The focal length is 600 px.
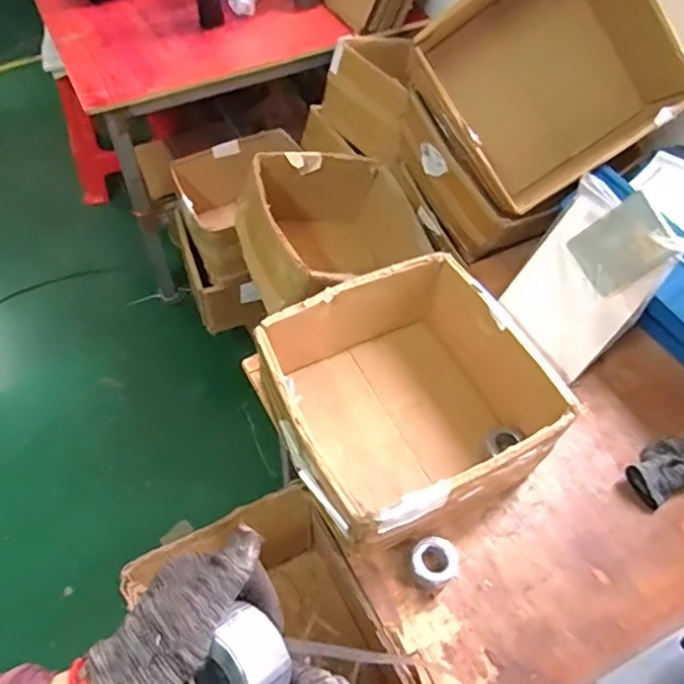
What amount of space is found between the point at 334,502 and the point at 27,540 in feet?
3.612

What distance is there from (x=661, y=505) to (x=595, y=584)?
0.154 meters

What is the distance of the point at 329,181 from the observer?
129.8 centimetres

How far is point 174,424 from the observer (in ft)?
5.305

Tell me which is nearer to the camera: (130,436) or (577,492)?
(577,492)

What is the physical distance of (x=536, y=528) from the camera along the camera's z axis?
33.94 inches

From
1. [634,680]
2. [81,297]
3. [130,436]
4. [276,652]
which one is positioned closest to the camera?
[276,652]

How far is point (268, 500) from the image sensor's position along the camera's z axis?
2.802 ft

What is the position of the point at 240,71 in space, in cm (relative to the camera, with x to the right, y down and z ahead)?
(-23.6, -61.9, 138.9)

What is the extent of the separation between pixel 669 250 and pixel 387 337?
0.417 m

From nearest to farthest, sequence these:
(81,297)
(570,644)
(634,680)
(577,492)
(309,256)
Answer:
1. (634,680)
2. (570,644)
3. (577,492)
4. (309,256)
5. (81,297)

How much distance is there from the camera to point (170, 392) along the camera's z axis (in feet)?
5.508

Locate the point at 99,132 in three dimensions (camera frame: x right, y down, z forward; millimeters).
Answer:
(-812, -696, 1987)

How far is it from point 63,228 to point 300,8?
1.133 meters

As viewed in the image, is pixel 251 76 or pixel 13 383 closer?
pixel 251 76

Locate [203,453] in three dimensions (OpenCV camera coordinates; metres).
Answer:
(-0.364, 0.293, 1.556)

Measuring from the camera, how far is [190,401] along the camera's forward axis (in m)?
1.660

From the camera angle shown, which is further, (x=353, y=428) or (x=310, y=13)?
(x=310, y=13)

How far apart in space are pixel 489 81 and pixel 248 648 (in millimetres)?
1059

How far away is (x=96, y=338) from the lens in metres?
1.809

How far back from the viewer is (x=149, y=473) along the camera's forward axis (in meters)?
1.535

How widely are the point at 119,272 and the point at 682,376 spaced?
5.337ft

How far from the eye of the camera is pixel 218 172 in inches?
61.47
